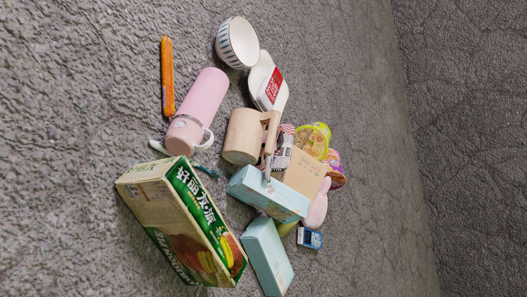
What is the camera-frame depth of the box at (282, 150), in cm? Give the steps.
Edges: (288, 123), (277, 179)
True size across the line of sight ~ 14.2 cm
Size in the image = sqrt((288 - 277)**2 + (179 - 123)**2) = 57 px
Focal length ~ 380 px
Depth = focal length * true size / size in the image = 380 * 14.2 / 57 = 94.7 cm
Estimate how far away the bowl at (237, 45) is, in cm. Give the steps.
Edges: (237, 15), (237, 69)
True size across the line of sight ~ 12.1 cm
Size in the image = 69 - 15 = 54 px
Depth = focal length * true size / size in the image = 380 * 12.1 / 54 = 85.1 cm
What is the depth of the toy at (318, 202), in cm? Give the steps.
Edges: (330, 177), (304, 227)
True size across the line of sight ~ 15.9 cm
Size in the image = sqrt((330 - 304)**2 + (227 - 177)**2) = 56 px
Depth = focal length * true size / size in the image = 380 * 15.9 / 56 = 107.9 cm
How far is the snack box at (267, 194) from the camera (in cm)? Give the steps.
Edges: (232, 175), (306, 216)
True size across the line of sight ~ 18.5 cm
Size in the image = sqrt((306 - 232)**2 + (216 - 175)**2) = 85 px
Depth = focal length * true size / size in the image = 380 * 18.5 / 85 = 82.7 cm
